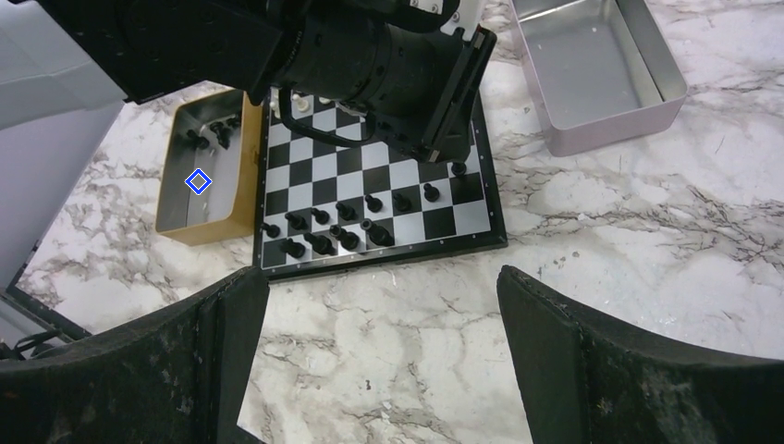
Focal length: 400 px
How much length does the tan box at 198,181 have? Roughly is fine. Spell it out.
Eight inches.
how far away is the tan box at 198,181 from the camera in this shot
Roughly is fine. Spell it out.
Twenty-two inches.
